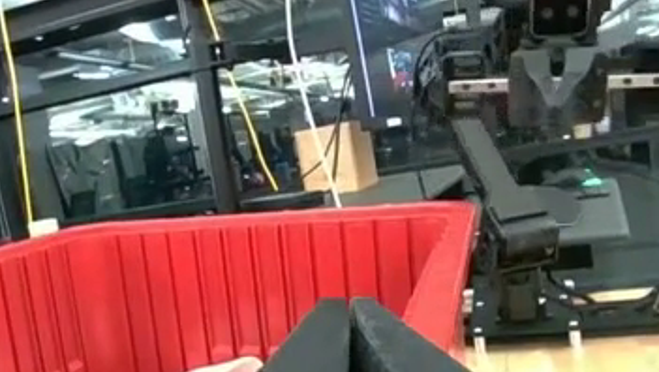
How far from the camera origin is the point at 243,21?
124.48 inches

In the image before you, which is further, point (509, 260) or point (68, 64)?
point (68, 64)

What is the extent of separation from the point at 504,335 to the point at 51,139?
142.81 inches

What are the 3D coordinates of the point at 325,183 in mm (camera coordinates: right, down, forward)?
(-11, -5, 1360)

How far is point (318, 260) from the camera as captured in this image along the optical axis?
0.604m

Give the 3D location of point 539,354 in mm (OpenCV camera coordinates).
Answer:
(241, 194, 705)

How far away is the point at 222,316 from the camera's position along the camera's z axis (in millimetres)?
639

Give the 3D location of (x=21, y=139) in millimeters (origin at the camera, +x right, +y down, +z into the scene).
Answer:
(-1835, -274, 3511)

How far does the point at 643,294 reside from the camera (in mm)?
789

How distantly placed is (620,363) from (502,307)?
14.8cm

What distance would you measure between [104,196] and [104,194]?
0.012 m

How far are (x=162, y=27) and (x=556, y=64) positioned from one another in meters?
3.345

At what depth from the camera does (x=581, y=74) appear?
478 mm

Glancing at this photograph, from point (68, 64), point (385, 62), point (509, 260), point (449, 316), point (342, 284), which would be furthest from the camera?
point (68, 64)

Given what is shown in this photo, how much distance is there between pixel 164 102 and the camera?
3.585 m

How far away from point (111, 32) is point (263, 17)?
1.041m

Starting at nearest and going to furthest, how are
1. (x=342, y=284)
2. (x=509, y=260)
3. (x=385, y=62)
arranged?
1. (x=342, y=284)
2. (x=509, y=260)
3. (x=385, y=62)

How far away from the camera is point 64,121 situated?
3725 mm

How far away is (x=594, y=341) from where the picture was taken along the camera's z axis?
0.720 meters

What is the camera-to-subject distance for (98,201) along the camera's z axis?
12.262ft

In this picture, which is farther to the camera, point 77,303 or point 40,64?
point 40,64

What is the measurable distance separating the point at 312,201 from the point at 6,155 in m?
2.915
